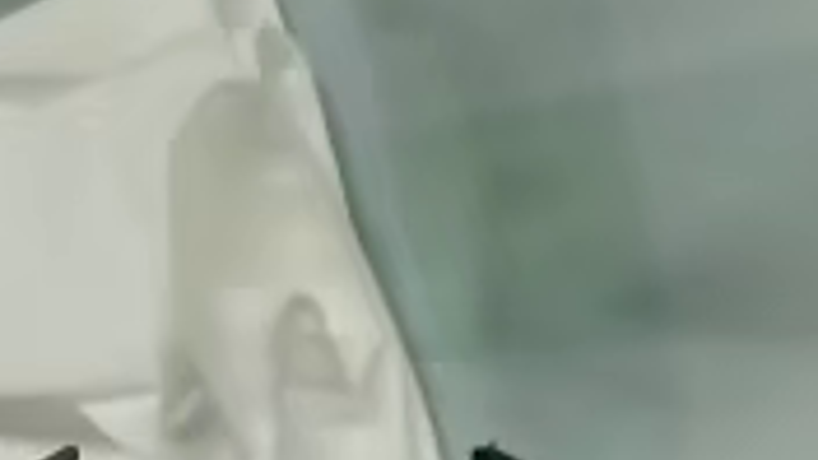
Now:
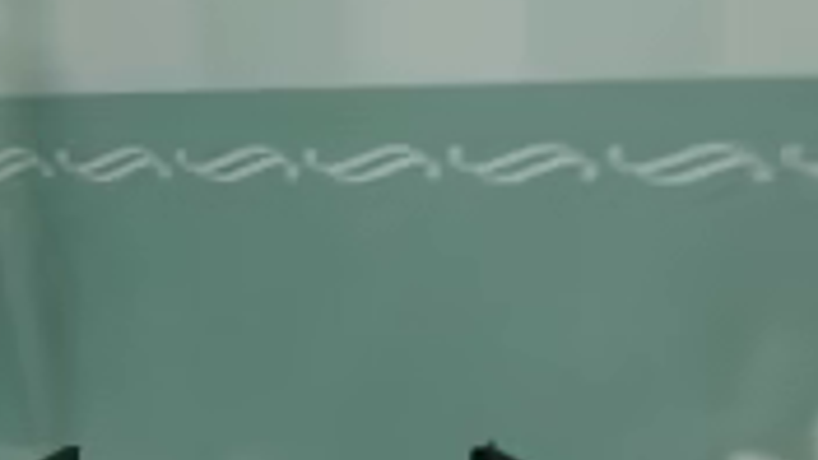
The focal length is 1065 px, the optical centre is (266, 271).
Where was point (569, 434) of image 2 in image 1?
out of view
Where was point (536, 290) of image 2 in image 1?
out of view
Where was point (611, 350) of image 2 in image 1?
out of view
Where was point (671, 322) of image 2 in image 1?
out of view
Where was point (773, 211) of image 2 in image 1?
out of view
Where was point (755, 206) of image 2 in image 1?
out of view
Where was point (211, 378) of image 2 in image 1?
out of view
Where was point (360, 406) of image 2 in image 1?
out of view
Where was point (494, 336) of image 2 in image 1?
out of view
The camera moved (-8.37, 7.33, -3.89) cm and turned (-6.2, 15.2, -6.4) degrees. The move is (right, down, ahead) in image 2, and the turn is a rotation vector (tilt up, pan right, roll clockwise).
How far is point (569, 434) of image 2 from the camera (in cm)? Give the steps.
Same point in image 1: out of view, so can't triangulate
Depth by eye ~ 27.2 cm
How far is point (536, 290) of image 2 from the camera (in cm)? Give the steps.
Same point in image 1: out of view, so can't triangulate
Depth by eye ~ 26.4 cm
